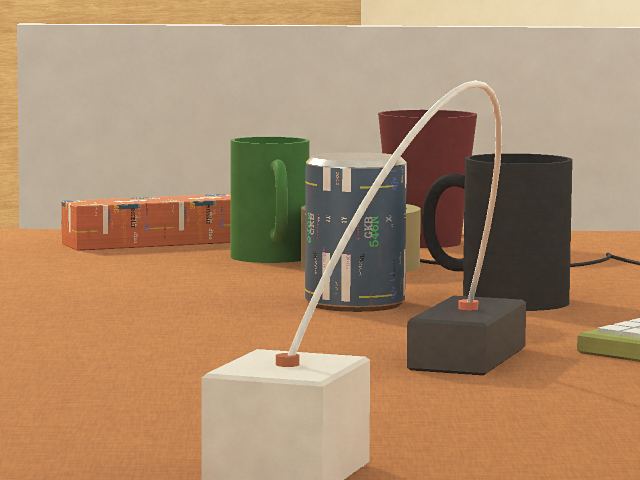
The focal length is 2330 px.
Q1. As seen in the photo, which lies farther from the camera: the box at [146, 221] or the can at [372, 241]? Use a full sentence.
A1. Seen from the camera, of the box at [146, 221] and the can at [372, 241] the further one is the box.

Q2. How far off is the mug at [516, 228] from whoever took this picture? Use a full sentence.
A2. Looking through the camera, the mug at [516, 228] is about 6 ft away.

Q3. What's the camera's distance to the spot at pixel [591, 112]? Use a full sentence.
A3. The spot at pixel [591, 112] sits 8 ft from the camera.

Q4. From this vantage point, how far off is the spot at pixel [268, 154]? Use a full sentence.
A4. The spot at pixel [268, 154] lies at roughly 6 ft from the camera.

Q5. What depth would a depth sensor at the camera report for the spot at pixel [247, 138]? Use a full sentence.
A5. The camera is separated from the spot at pixel [247, 138] by 6 ft.

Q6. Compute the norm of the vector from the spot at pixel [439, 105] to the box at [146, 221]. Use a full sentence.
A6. Measured in 3D, the distance from the spot at pixel [439, 105] to the box at [146, 221] is 3 ft.

